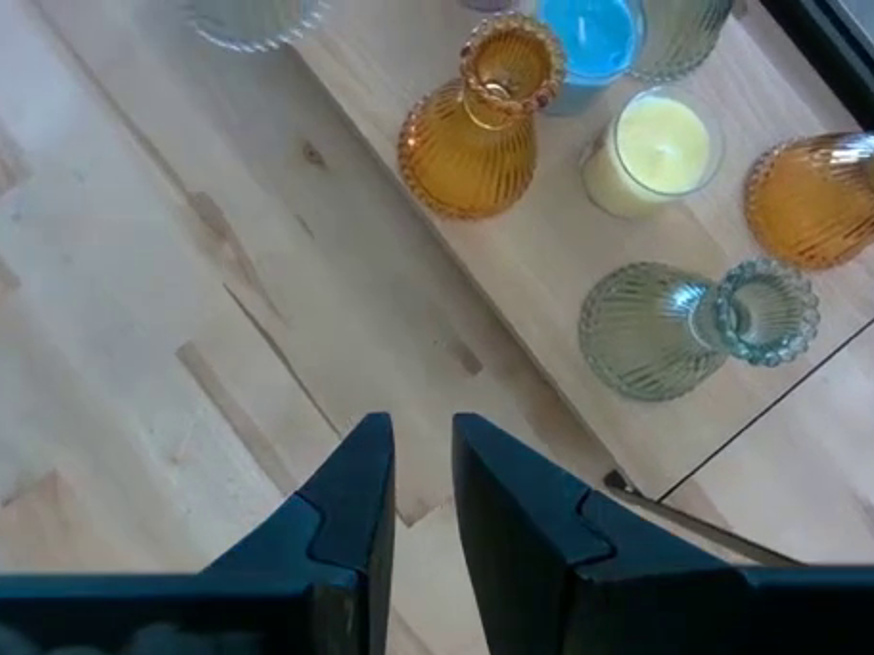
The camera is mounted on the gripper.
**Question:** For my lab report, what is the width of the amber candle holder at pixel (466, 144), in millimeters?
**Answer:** 52 millimeters

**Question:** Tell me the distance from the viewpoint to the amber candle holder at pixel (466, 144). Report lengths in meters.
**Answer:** 0.270 meters

